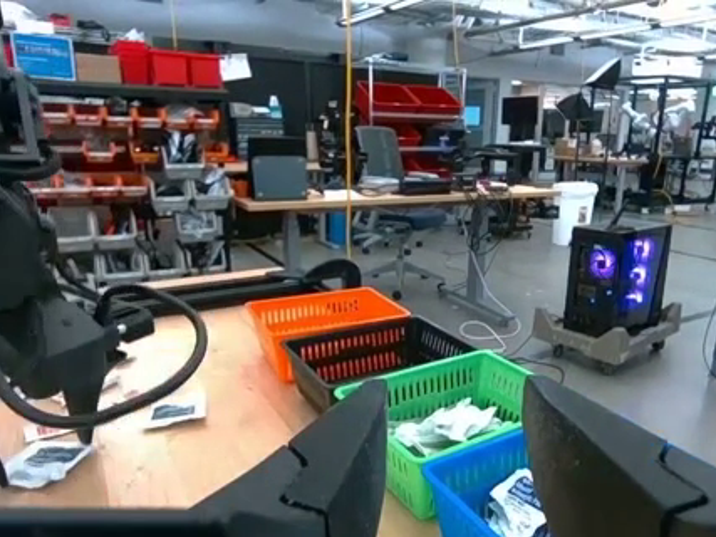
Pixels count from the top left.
Is the blue bin at (463, 475) left or right of the robot hand?
I'd say right.

Camera frame question: should the TCP go up or down to point at the blue bin at (463, 475)?
Needs to go down.

I need the approach-axis distance from the fingertips to the blue bin at (463, 475). (in m) A rough figure will do.
Roughly 0.18 m ahead of the tips.

